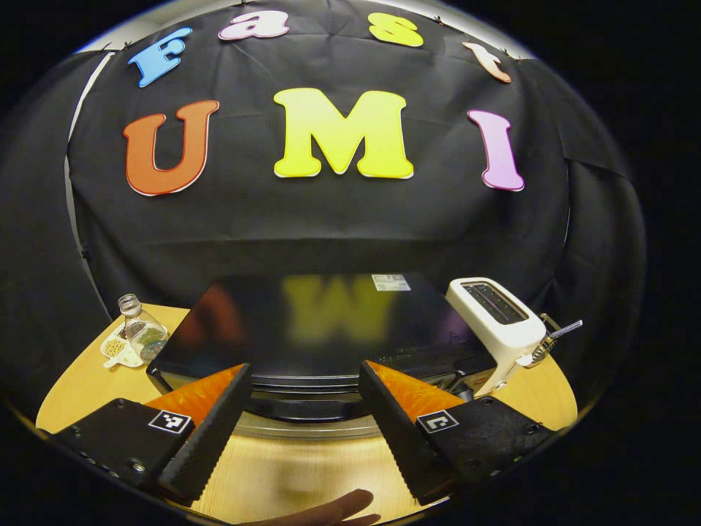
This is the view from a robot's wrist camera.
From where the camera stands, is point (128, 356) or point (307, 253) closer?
Point (128, 356).
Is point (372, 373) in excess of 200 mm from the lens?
Nope.
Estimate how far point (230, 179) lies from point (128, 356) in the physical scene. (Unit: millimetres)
Around 496 mm.
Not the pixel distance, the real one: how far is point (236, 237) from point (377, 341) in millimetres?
Around 451 mm.
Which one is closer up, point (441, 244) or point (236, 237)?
Point (236, 237).
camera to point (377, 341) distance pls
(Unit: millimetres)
Around 191 mm.
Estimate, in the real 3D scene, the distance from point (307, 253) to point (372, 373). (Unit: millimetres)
Around 445 mm.
